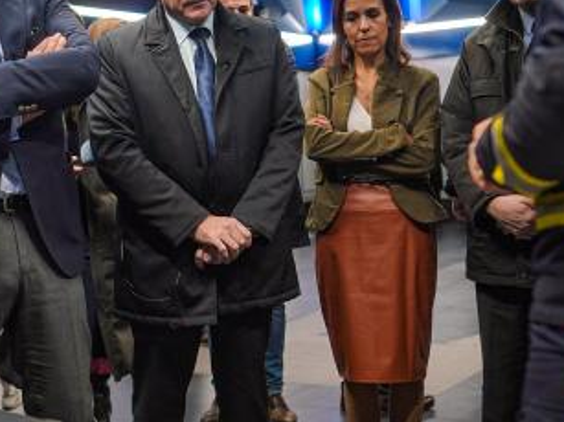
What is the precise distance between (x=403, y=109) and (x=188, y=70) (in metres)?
0.76

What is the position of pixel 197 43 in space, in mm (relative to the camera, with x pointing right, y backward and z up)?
(-221, -2546, 437)

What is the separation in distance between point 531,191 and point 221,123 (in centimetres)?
127

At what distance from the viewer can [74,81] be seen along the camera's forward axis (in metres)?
2.15

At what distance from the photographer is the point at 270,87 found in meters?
2.58

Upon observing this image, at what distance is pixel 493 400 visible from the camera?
264 cm

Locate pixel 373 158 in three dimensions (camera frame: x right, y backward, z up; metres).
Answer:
(0.25, -2.87, 0.15)

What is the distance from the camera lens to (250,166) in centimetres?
254

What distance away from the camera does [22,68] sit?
2.07 metres

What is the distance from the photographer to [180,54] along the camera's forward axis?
2500 mm

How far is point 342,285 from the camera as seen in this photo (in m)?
2.86

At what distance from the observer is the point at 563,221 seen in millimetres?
1340

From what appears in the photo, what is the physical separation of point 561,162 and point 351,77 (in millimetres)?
1809

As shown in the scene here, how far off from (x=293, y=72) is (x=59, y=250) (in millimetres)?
856

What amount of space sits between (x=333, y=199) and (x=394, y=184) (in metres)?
0.17

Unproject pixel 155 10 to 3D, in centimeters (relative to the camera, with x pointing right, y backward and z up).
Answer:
(-34, -260, 54)

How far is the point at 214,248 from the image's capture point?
236 cm
